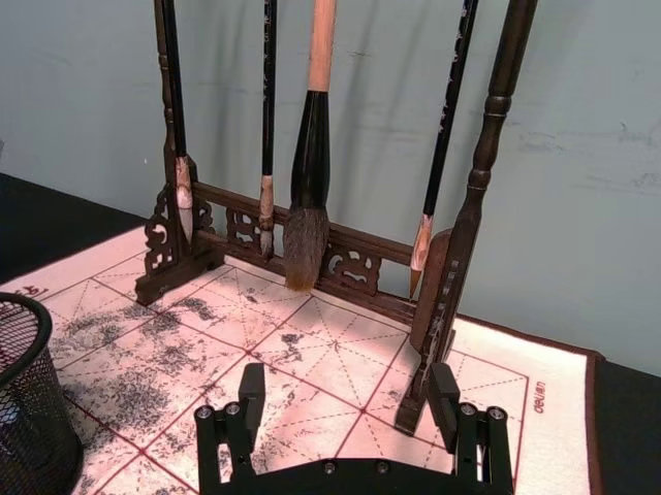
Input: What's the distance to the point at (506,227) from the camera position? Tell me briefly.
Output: The point at (506,227) is at a depth of 14.1 in.
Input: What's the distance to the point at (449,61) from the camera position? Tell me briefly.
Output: The point at (449,61) is at a depth of 13.0 in.
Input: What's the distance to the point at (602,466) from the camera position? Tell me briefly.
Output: The point at (602,466) is at a depth of 10.1 in.
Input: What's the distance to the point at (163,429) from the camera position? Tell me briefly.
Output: The point at (163,429) is at a depth of 10.2 in.
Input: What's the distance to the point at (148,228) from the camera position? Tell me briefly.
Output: The point at (148,228) is at a depth of 14.2 in.
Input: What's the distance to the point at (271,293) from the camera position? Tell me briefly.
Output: The point at (271,293) is at a depth of 16.0 in.
